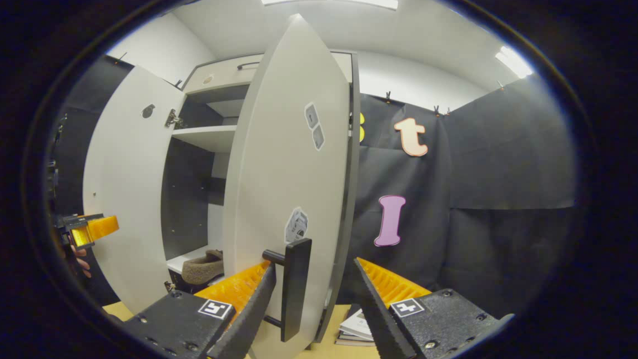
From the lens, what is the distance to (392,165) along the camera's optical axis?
866 millimetres

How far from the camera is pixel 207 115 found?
0.555m

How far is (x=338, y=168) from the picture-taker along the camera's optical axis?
11.90 inches

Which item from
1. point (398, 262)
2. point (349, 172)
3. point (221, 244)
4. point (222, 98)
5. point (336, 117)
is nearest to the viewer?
point (336, 117)

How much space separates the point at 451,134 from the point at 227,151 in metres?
1.199

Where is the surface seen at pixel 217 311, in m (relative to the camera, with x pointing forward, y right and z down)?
(0.051, -0.048, 0.072)

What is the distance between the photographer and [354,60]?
0.382 meters

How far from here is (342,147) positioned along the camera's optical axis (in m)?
0.320

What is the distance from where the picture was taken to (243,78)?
1.268ft

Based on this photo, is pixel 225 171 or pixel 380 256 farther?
pixel 380 256

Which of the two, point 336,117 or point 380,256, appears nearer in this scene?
point 336,117

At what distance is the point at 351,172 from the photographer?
336 mm

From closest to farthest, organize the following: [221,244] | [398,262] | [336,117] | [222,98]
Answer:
[336,117], [222,98], [221,244], [398,262]

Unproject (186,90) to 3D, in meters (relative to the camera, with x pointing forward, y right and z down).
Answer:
(0.396, -0.435, -0.359)

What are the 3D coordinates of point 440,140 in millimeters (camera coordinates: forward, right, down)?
(852, 725, -276)

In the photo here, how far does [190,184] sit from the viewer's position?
513mm

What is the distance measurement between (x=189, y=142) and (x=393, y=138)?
3.209 feet

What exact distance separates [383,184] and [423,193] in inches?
9.72

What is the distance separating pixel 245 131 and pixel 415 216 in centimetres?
94.4

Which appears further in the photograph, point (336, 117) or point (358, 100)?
point (358, 100)

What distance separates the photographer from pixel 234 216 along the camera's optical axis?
111mm

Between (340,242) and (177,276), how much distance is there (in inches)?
21.80

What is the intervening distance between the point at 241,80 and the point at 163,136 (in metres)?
0.292
